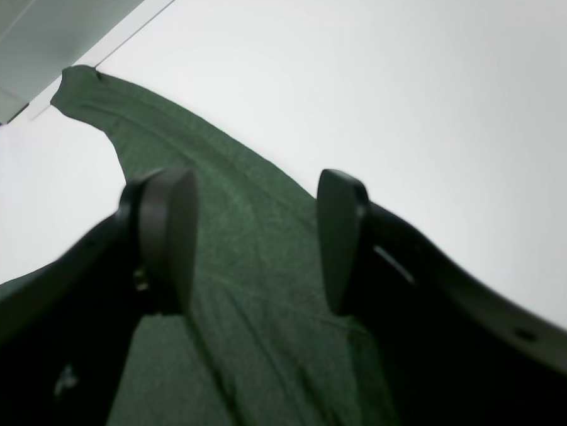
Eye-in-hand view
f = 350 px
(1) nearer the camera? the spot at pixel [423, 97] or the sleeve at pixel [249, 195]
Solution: spot at pixel [423, 97]
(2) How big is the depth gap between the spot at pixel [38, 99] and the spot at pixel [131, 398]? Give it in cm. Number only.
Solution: 34.5
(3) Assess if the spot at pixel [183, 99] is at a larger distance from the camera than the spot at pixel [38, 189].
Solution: no
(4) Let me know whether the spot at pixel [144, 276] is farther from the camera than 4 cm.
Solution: yes
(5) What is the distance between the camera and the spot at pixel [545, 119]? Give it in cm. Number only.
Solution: 20.3
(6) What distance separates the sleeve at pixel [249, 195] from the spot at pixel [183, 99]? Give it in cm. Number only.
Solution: 16.9
